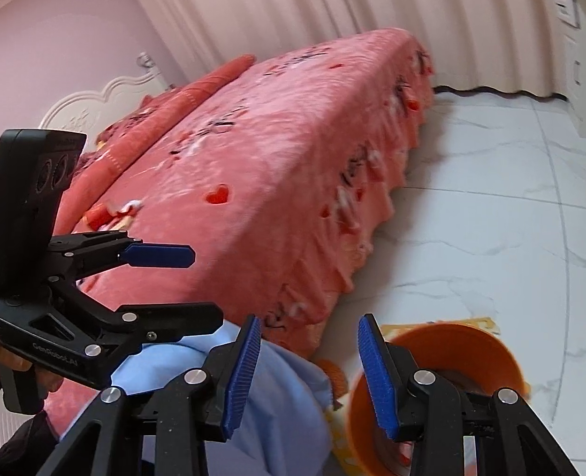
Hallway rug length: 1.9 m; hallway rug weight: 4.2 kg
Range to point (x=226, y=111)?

About 89.8 cm.

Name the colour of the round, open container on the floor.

Orange-brown

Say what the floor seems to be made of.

The floor seems to be made of glossy tiles.

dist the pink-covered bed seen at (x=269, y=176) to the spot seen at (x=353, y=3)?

About 144.5 cm.

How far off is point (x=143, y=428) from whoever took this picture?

About 6.1 cm.

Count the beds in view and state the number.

There is one bed.

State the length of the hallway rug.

1.9 m

